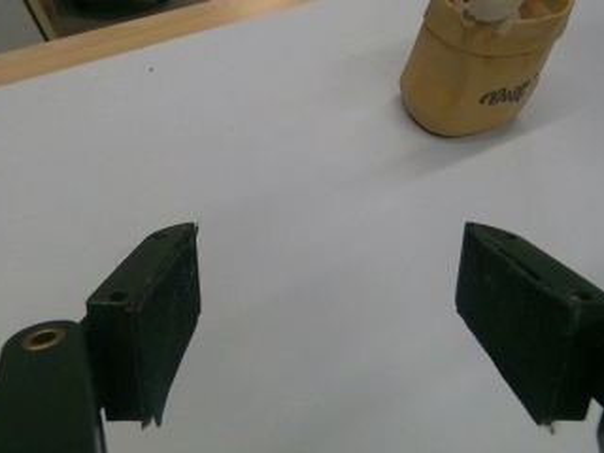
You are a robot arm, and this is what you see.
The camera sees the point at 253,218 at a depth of 24 cm.
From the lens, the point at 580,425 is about 17 cm away.
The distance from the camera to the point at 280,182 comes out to 25 cm.
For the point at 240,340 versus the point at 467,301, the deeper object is the point at 240,340.
